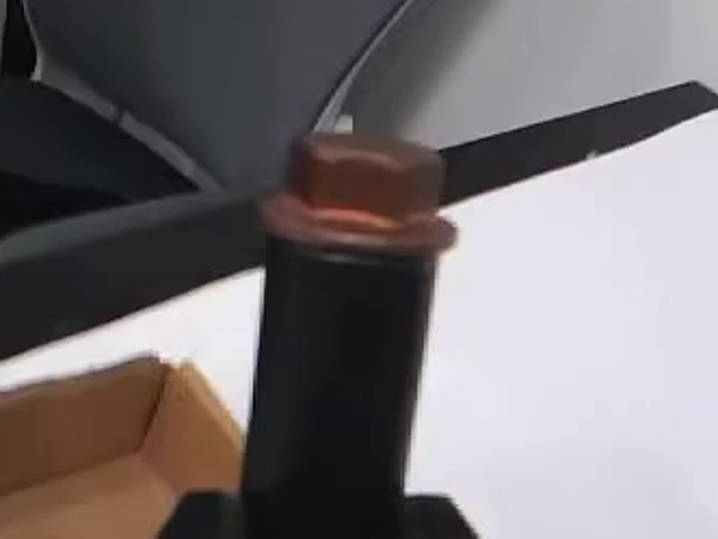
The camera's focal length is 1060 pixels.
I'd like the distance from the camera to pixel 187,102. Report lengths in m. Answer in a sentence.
Pixel 187,102 sits 0.864 metres from the camera.
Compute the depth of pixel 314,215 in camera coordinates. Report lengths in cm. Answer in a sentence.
Pixel 314,215 lies at roughly 10.4 centimetres from the camera.
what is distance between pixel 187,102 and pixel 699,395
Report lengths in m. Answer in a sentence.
Measured point to point, pixel 187,102 and pixel 699,395 are 0.529 metres apart.
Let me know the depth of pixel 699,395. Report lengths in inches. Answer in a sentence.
Pixel 699,395 has a depth from the camera of 18.0 inches.
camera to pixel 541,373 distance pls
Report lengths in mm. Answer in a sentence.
In this image, the depth of pixel 541,373 is roughly 439 millimetres.
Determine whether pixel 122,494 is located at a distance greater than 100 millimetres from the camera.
Yes
